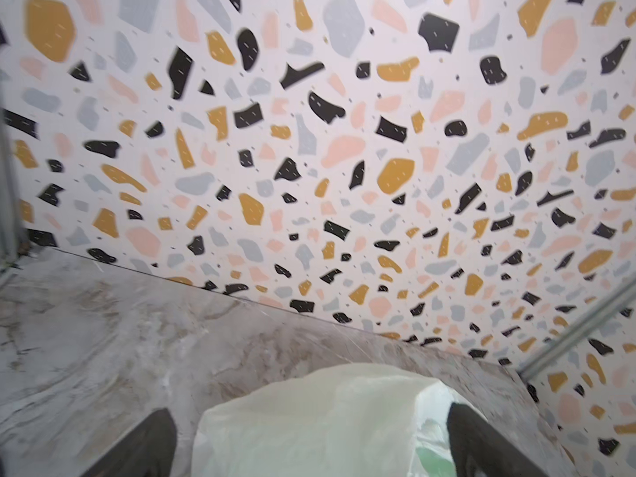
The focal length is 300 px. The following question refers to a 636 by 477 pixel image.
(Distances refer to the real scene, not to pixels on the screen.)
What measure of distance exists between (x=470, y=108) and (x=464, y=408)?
48.2cm

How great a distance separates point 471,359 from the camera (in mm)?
765

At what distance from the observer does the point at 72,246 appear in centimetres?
53.1

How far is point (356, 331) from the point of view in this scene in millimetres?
666

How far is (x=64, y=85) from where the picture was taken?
0.403m

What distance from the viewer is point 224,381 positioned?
457 mm

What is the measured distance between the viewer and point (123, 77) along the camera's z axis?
15.99 inches

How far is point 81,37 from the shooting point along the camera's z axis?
14.94 inches

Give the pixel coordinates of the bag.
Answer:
(307, 441)

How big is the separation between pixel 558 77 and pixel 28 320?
2.748 feet

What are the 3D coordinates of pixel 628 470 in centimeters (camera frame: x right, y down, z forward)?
(64.2, 44.7, 59.8)

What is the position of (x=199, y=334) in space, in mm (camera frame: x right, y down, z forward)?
(-206, 156, 503)

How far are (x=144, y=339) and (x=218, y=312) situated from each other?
0.131 metres

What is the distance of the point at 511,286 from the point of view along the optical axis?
0.675m

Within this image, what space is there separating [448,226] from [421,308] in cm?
20.8

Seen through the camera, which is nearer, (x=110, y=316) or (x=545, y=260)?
(x=110, y=316)

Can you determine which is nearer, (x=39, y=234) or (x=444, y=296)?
(x=39, y=234)
